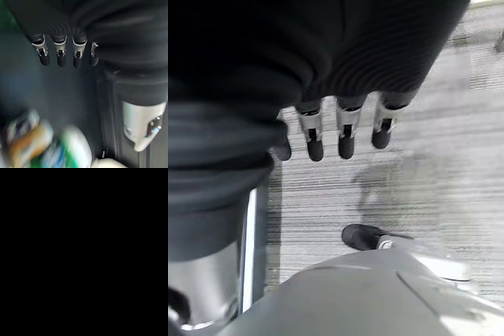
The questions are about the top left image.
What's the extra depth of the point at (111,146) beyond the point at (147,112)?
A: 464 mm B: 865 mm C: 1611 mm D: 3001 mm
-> A: 464 mm
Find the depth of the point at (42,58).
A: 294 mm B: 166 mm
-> B: 166 mm
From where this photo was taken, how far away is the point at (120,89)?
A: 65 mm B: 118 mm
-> A: 65 mm
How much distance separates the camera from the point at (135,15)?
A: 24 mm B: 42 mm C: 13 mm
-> B: 42 mm
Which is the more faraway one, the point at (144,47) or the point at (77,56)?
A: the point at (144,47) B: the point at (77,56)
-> B: the point at (77,56)
